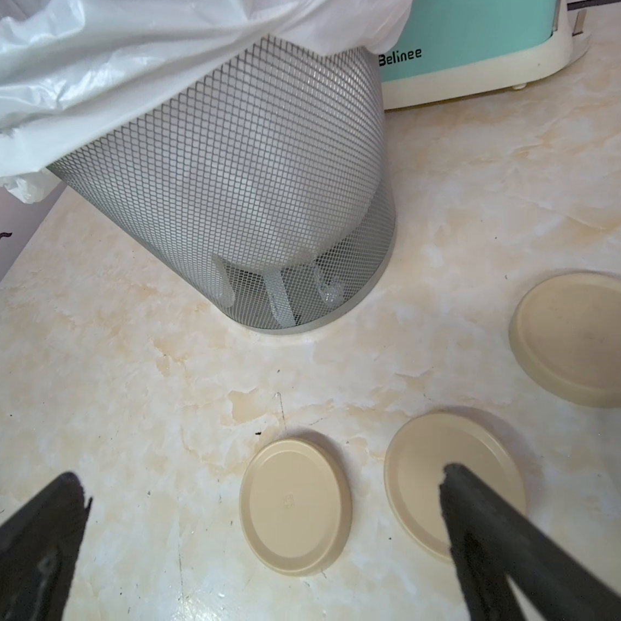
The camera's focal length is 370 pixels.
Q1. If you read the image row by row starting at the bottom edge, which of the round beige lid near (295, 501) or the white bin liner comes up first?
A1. The round beige lid.

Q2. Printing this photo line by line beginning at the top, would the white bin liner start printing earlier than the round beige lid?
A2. Yes.

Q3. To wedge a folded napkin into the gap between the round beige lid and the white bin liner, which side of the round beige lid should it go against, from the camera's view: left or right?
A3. Left.

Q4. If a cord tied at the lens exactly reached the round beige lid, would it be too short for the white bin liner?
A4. No.

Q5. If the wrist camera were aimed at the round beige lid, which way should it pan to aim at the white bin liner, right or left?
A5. Left.

